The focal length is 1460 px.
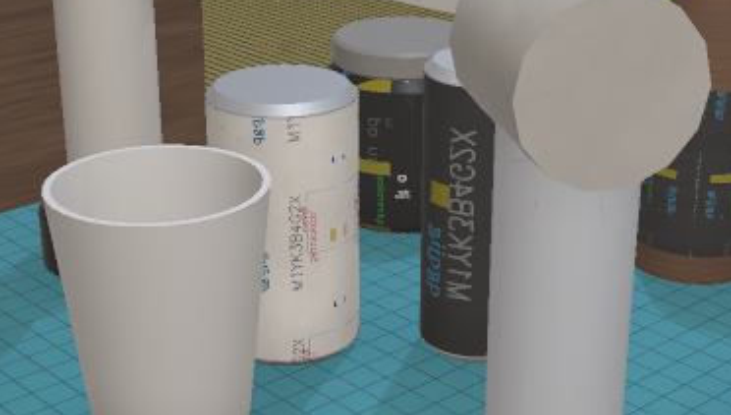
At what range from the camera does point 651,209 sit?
2.384 ft

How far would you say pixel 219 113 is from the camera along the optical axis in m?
0.61

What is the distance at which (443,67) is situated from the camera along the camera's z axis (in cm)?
61.0

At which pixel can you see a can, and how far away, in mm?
(303, 201), 616 mm

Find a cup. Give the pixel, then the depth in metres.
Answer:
(164, 299), 0.522 metres

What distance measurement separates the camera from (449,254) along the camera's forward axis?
0.63 metres

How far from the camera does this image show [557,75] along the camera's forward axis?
369 mm

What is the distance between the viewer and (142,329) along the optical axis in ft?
1.73

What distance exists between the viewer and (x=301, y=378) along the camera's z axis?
0.64 metres
